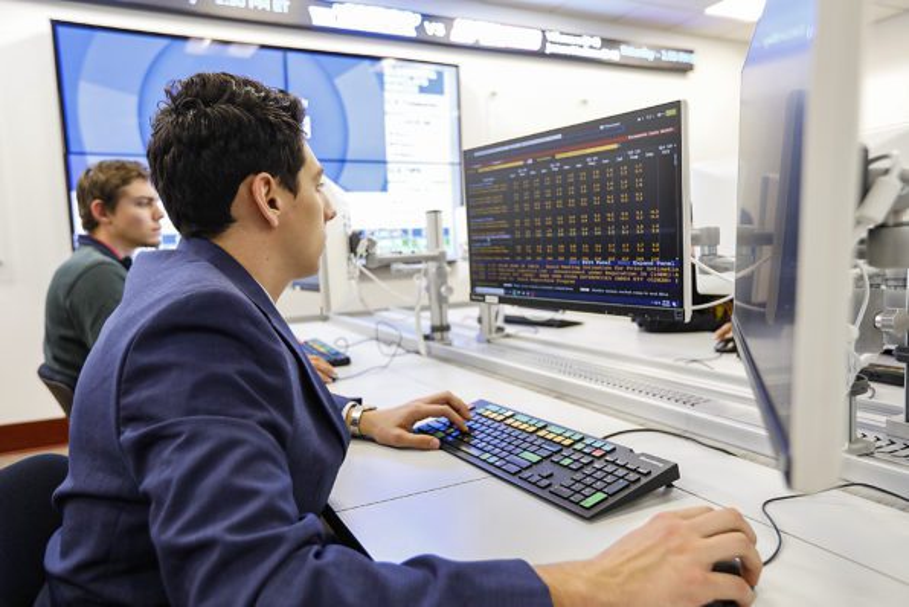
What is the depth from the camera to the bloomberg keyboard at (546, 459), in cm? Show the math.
Opposite edges: (416, 422), (643, 496)
Physical size parallel to the image plane ~ 33.8 cm
Size in pixels = sqrt((643 - 416)**2 + (496 - 422)**2) = 239 px
Focal length ~ 610 px
Distance from the camera = focal length * physical size / size in pixels = 610 * 33.8 / 239 = 86.3 cm
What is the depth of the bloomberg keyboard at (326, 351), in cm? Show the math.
Opposite edges: (301, 342), (350, 364)
Physical size parallel to the image plane ~ 15.7 cm
Size in pixels = sqrt((350 - 301)**2 + (364 - 342)**2) = 54 px
Distance from the camera = focal length * physical size / size in pixels = 610 * 15.7 / 54 = 177.4 cm
